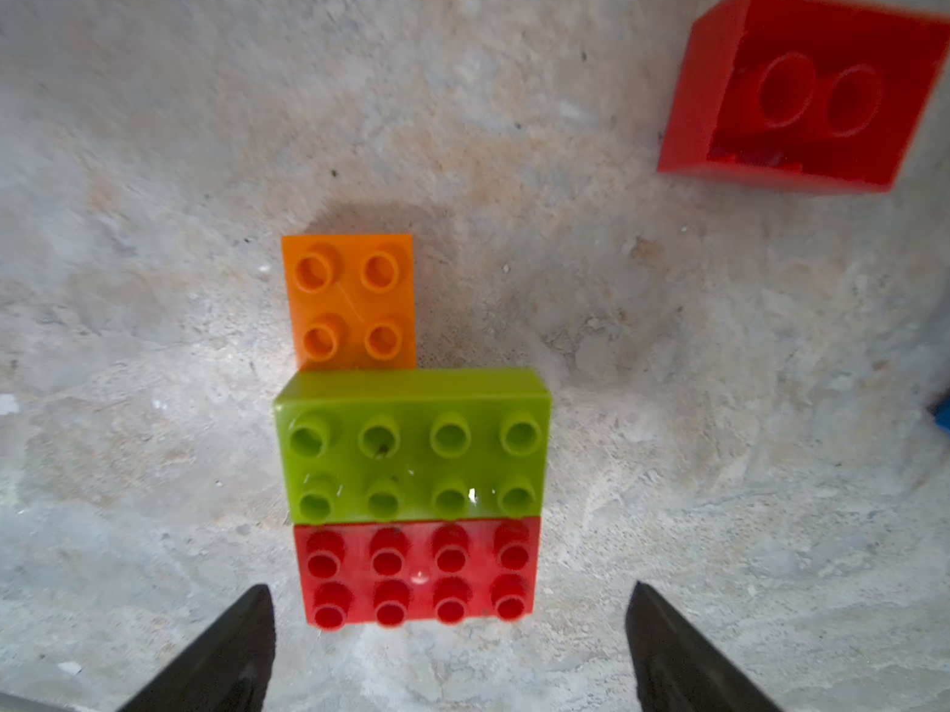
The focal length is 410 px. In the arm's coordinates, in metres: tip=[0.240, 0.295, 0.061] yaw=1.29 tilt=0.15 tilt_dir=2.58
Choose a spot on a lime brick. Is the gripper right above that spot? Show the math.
Lime brick: pixel (412, 450)
Going straight down, the gripper lands at: (445, 563)
Offset right in the image: about -0.008 m
Offset up in the image: about 0.030 m
Image right, in the arm's axes = (cos(yaw), sin(yaw)) = (cos(1.29), sin(1.29)) = (0.277, 0.961)
Image up, in the arm's axes = (-sin(yaw), cos(yaw)) = (-0.961, 0.277)
Move = offset right * image right + offset up * image up = -0.008 * (0.277, 0.961) + 0.030 * (-0.961, 0.277) = (-0.031, 0.001) m
Target = tip + move = (0.240, 0.295) + (-0.031, 0.001) = (0.209, 0.296) m
Distance to move = sqrt((-0.031)^2 + 0.001^2) = 0.031 m
Lined up (within 0.02 m)? 0.031 >= 0.02, so no
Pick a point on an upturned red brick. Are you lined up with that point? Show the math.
Upturned red brick: pixel (801, 89)
Going straight down, the gripper lands at: (445, 563)
Offset right in the image: about 0.080 m
Offset up in the image: about 0.105 m
Image right, in the arm's axes = (cos(yaw), sin(yaw)) = (cos(1.29), sin(1.29)) = (0.277, 0.961)
Image up, in the arm's axes = (-sin(yaw), cos(yaw)) = (-0.961, 0.277)
Move = offset right * image right + offset up * image up = 0.080 * (0.277, 0.961) + 0.105 * (-0.961, 0.277) = (-0.079, 0.106) m
Target = tip + move = (0.240, 0.295) + (-0.079, 0.106) = (0.161, 0.401) m
Distance to move = sqrt((-0.079)^2 + 0.106^2) = 0.132 m
Lined up (within 0.02 m)? 0.132 >= 0.02, so no
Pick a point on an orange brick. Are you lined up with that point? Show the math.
Orange brick: pixel (349, 297)
Going straight down, the gripper lands at: (445, 563)
Offset right in the image: about -0.024 m
Offset up in the image: about 0.062 m
Image right, in the arm's axes = (cos(yaw), sin(yaw)) = (cos(1.29), sin(1.29)) = (0.277, 0.961)
Image up, in the arm's axes = (-sin(yaw), cos(yaw)) = (-0.961, 0.277)
Move = offset right * image right + offset up * image up = -0.024 * (0.277, 0.961) + 0.062 * (-0.961, 0.277) = (-0.066, -0.006) m
Target = tip + move = (0.240, 0.295) + (-0.066, -0.006) = (0.174, 0.289) m
Distance to move = sqrt((-0.066)^2 + (-0.006)^2) = 0.066 m
Lined up (within 0.02 m)? 0.066 >= 0.02, so no
